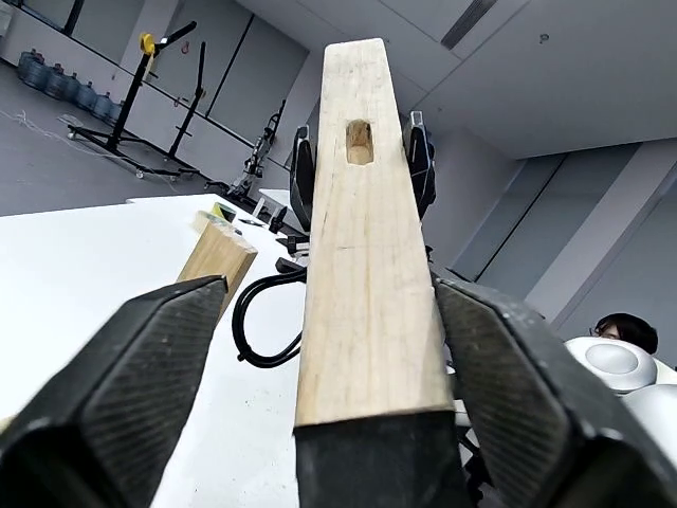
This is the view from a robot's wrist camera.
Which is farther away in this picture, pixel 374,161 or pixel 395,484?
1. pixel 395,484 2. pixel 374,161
2.
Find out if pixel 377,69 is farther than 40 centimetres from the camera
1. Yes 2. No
2.
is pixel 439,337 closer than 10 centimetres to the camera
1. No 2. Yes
2.
